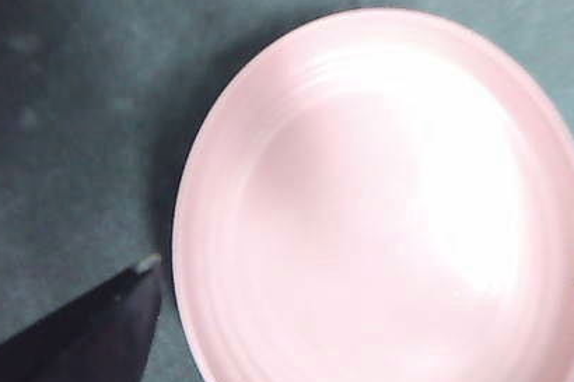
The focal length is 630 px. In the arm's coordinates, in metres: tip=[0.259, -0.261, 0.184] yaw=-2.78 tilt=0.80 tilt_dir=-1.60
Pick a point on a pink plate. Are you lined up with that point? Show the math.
Pink plate: at (387, 211)
Going straight down, the gripper lands at: (238, 321)
Error right in the picture: about 0.066 m
Error up in the picture: about 0.050 m
Picture right, in the arm's axes = (cos(yaw), sin(yaw)) = (cos(-2.78), sin(-2.78)) = (-0.935, -0.354)
Picture up, in the arm's axes = (-sin(yaw), cos(yaw)) = (0.354, -0.935)
Move = error right * picture right + error up * picture up = 0.066 * (-0.935, -0.354) + 0.050 * (0.354, -0.935) = (-0.044, -0.070) m
Target = tip + move = (0.259, -0.261) + (-0.044, -0.070) = (0.215, -0.331) m
Length of the move = sqrt((-0.044)^2 + (-0.070)^2) = 0.083 m
Lined up (within 0.02 m)? 0.083 >= 0.02, so no
